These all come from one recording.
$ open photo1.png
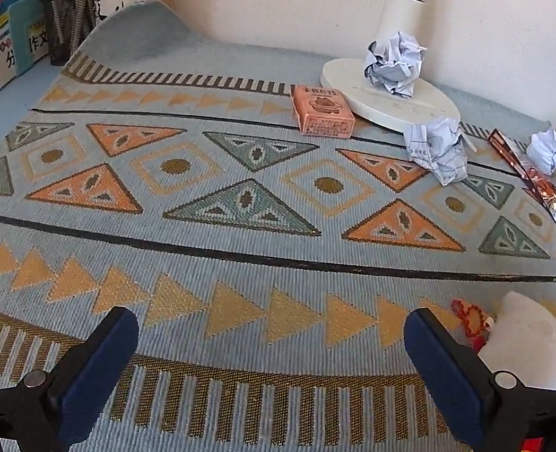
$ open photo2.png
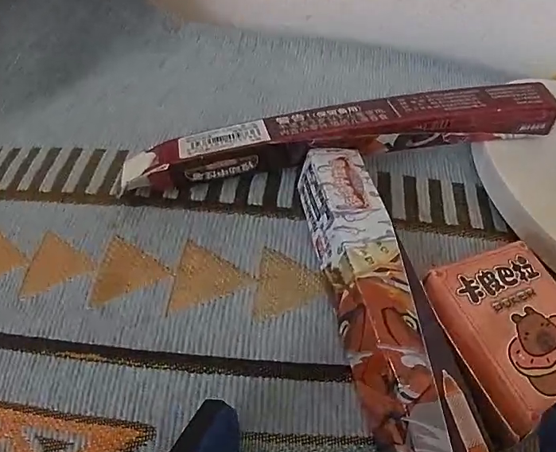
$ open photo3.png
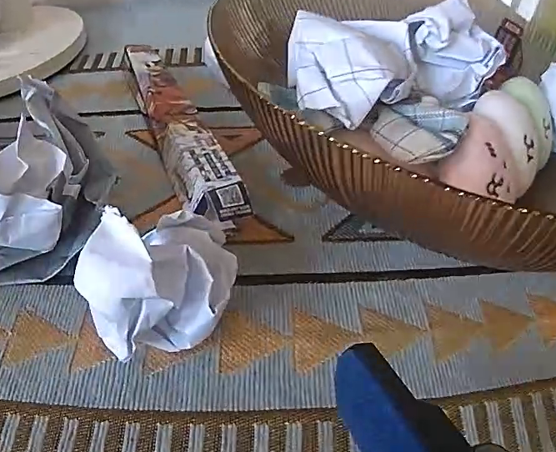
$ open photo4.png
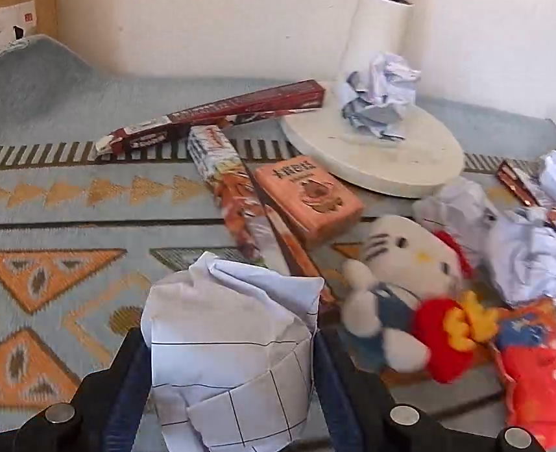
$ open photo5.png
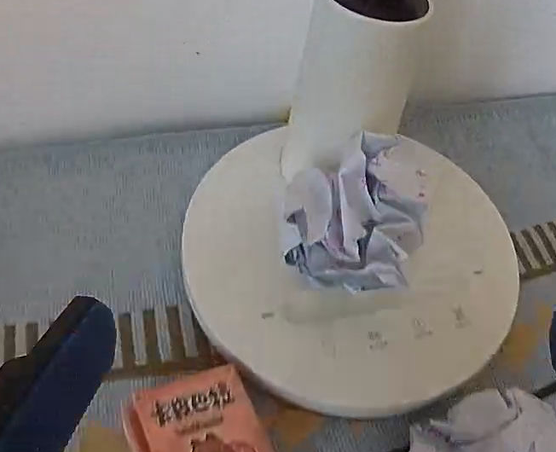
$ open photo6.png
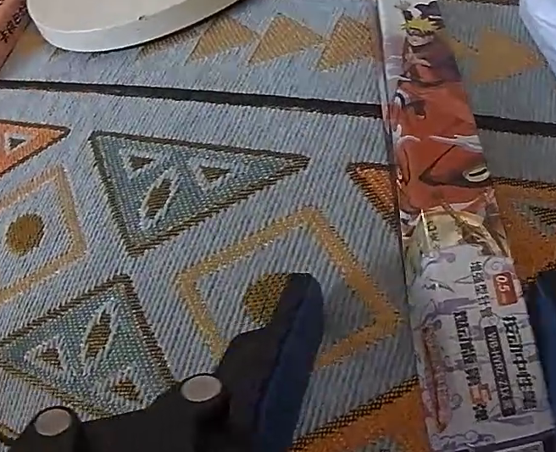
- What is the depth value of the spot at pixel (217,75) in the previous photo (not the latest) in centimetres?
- 26.8 centimetres.
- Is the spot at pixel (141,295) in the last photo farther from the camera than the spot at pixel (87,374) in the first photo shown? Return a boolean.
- True
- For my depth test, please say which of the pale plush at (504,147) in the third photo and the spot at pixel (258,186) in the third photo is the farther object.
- The spot at pixel (258,186) in the third photo.
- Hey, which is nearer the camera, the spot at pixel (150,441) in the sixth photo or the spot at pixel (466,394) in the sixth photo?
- The spot at pixel (150,441) in the sixth photo.
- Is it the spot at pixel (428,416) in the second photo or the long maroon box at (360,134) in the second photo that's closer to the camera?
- The spot at pixel (428,416) in the second photo.
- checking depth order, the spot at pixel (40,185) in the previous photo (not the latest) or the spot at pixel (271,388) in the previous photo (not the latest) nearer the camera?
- The spot at pixel (271,388) in the previous photo (not the latest).
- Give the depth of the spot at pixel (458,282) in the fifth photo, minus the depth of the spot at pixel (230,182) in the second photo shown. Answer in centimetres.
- 4.3 centimetres.
